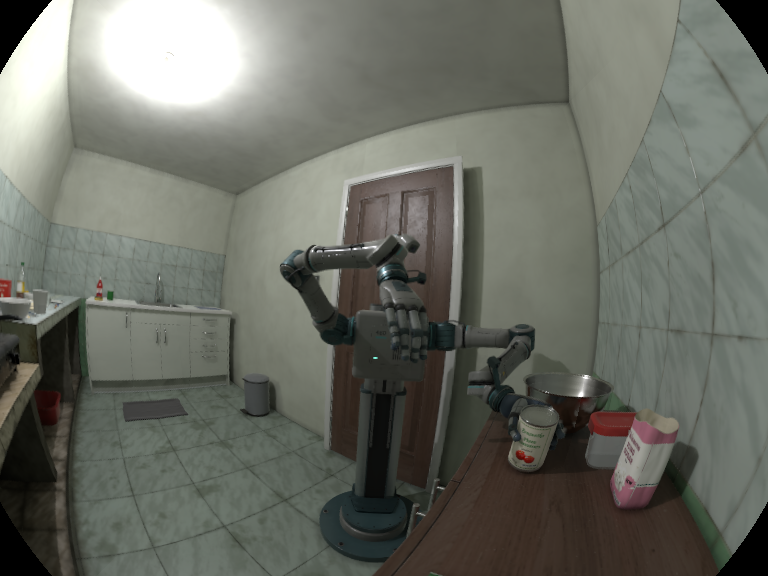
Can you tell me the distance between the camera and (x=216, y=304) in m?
3.063

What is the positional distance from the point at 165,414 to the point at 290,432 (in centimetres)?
116.8

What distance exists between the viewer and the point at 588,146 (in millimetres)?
965

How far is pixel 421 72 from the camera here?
3.891 ft

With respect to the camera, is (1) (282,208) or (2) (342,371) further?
(1) (282,208)

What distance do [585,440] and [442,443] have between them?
100.1 cm

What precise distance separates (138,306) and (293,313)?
162.1 cm

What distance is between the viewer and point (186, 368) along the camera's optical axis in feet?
7.247

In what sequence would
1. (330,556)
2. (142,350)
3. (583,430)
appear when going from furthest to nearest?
(142,350)
(330,556)
(583,430)

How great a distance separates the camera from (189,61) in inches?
34.51

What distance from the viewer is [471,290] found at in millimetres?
1421

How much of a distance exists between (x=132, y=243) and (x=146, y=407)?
182.3 centimetres

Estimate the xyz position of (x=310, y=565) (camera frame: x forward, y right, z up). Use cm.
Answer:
(64.1, -31.0, -116.9)

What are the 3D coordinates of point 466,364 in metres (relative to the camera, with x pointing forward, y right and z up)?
(1.391, 0.461, -0.428)

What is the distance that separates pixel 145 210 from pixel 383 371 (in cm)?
329.1

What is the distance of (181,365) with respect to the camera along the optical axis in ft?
7.091

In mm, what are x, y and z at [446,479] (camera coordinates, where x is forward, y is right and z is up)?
(1343, 396, -1214)

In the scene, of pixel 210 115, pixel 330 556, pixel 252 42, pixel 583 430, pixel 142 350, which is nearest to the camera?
pixel 583 430

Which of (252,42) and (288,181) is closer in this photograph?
(252,42)

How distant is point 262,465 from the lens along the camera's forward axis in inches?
53.17

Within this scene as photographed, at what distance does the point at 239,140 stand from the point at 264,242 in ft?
3.630

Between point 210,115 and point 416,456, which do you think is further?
point 210,115

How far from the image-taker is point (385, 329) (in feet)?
2.986
